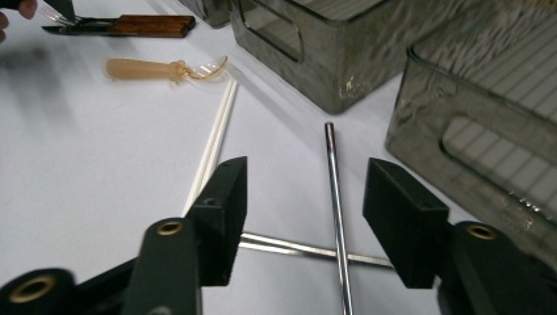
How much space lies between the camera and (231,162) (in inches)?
3.86

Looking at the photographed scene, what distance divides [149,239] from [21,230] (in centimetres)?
20.1

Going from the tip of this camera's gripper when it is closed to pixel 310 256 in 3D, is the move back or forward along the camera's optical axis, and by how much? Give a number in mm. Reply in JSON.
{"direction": "forward", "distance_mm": 48}

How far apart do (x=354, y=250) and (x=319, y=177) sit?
0.167 feet

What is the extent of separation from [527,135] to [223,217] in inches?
4.91

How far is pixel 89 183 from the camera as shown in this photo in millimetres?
212

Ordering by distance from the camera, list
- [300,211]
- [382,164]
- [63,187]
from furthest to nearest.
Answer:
[63,187] > [300,211] > [382,164]

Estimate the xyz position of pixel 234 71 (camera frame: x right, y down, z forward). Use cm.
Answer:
(-4.1, -8.1, 26.9)

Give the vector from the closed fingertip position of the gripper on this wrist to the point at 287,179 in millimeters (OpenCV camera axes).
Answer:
(-3, 8, 81)

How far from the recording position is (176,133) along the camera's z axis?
23.1cm

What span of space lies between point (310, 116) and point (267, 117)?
34 mm

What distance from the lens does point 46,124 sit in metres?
0.257

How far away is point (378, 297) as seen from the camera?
146mm

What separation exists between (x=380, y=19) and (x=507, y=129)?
9.9 centimetres

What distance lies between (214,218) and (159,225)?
0.013m

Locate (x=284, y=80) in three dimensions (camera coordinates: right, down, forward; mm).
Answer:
(5, -68, 252)

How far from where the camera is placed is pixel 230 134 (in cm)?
22.3

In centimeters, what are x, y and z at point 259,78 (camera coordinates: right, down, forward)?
(-1.7, -7.2, 25.8)

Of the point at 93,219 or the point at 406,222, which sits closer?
the point at 406,222

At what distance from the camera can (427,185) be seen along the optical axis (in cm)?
17.8

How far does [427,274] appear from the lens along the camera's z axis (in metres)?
0.074

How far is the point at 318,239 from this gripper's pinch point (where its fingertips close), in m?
0.070

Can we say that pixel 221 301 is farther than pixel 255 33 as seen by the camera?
No

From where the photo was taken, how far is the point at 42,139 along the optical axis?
0.805ft

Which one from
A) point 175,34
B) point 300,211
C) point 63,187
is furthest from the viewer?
point 175,34

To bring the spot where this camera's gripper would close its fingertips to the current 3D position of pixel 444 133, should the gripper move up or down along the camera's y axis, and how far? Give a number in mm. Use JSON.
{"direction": "up", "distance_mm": 19}

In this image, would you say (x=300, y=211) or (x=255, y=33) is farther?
(x=255, y=33)
